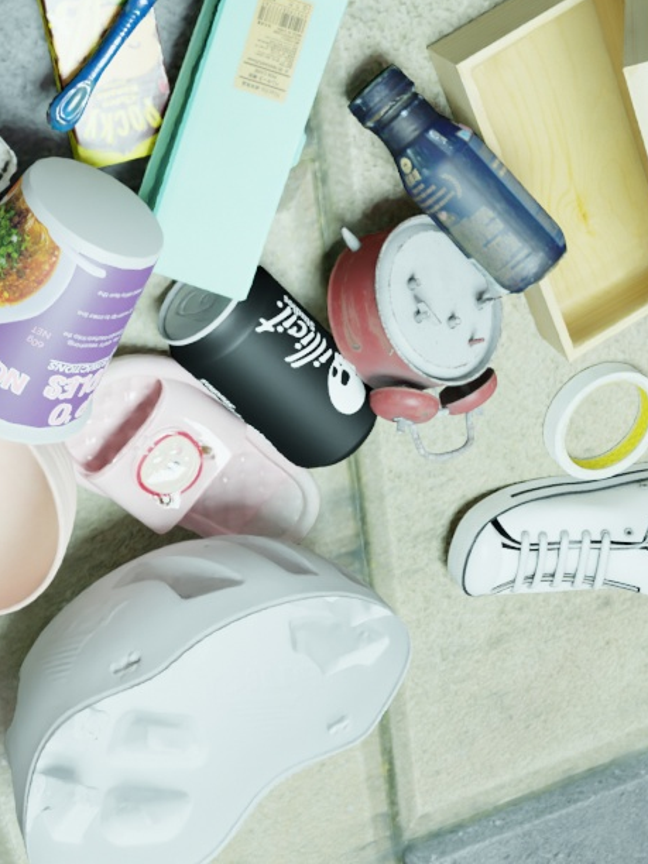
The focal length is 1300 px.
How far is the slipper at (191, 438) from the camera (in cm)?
86.1
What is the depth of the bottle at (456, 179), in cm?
80.1
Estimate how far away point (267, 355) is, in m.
0.79
